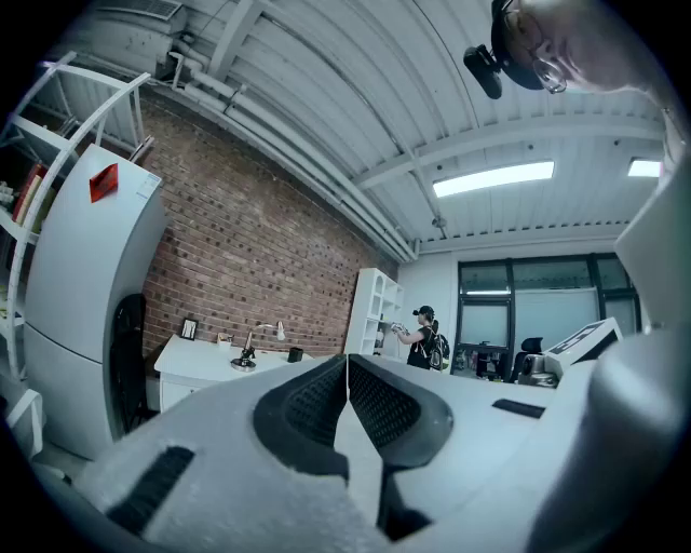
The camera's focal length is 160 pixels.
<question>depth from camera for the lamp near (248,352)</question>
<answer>The lamp near (248,352) sits about 33.2 inches away.</answer>
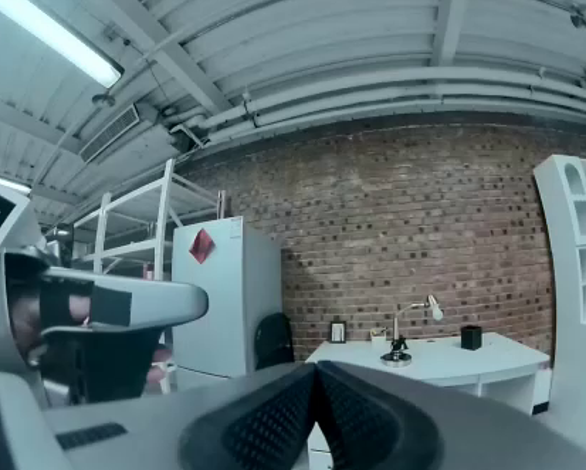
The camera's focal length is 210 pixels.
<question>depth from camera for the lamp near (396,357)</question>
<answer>The lamp near (396,357) sits about 34.0 inches away.</answer>
